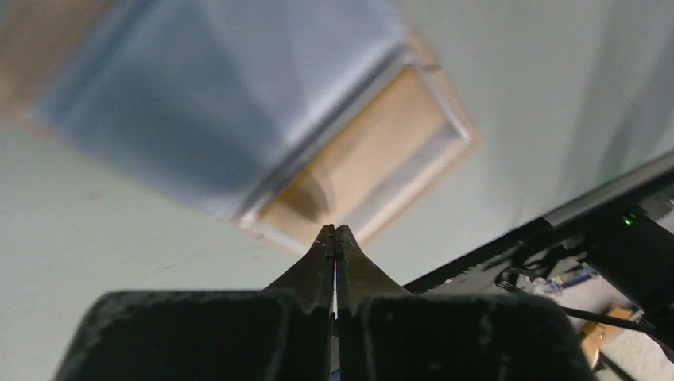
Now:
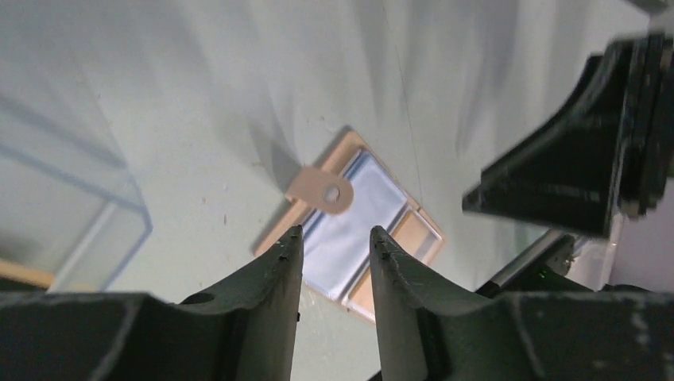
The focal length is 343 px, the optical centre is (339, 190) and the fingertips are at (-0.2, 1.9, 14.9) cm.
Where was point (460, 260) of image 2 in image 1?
[497, 185]
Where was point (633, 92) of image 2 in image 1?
out of view
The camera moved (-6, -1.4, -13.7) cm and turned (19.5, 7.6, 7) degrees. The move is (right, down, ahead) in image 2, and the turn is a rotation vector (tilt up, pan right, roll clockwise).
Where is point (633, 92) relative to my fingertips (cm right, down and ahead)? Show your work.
In image 1: out of view, so can't triangulate
Depth: about 15.7 cm
Right of the camera: about 13.6 cm
Down from the camera: about -4.6 cm
From the fingertips = (right, down, depth) - fingertips = (13.6, -4.6, 15.7) - (-0.2, 1.9, 14.9) = (13.8, -6.5, 0.8) cm
Between the fingers? no
